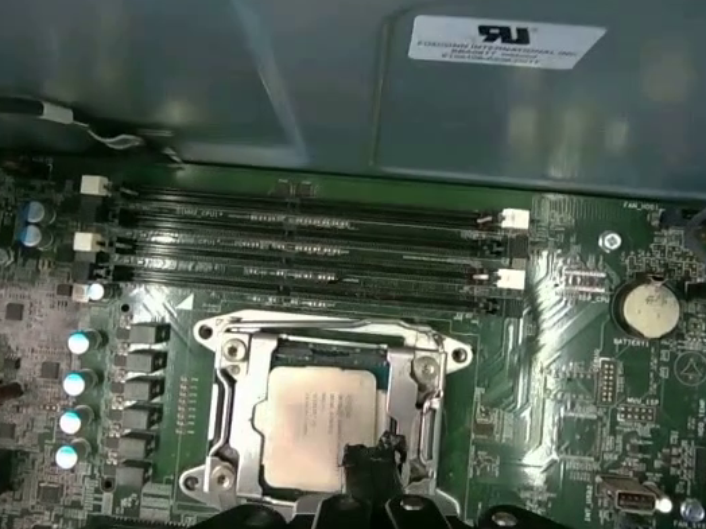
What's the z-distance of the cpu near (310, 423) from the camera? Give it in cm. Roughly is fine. 19
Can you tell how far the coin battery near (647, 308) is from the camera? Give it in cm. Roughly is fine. 19
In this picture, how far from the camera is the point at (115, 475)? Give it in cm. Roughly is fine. 20
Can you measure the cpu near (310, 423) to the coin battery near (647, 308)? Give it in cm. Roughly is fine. 13
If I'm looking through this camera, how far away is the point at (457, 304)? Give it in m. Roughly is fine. 0.20
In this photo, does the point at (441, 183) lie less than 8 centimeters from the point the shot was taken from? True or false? false
